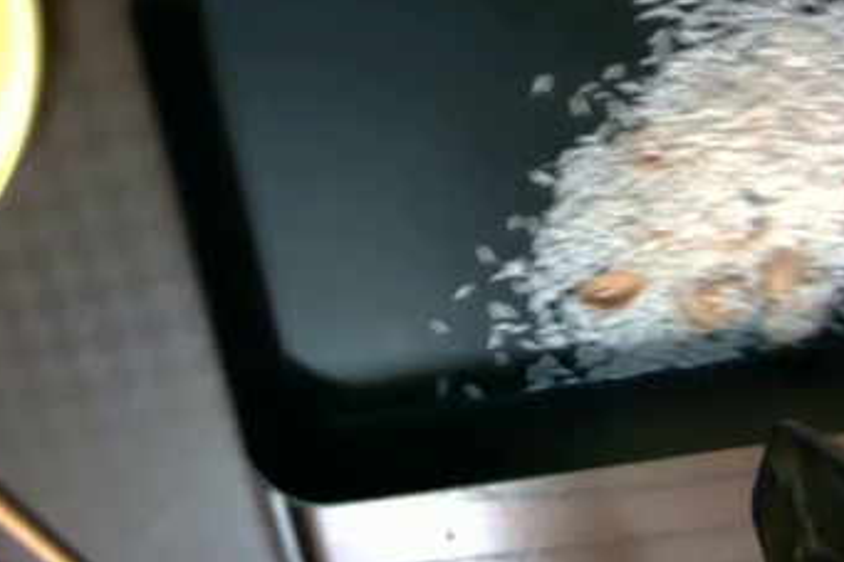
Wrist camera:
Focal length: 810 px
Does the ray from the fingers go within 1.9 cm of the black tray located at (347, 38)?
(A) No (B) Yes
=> (B)
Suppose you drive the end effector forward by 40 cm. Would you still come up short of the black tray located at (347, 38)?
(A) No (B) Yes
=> (A)
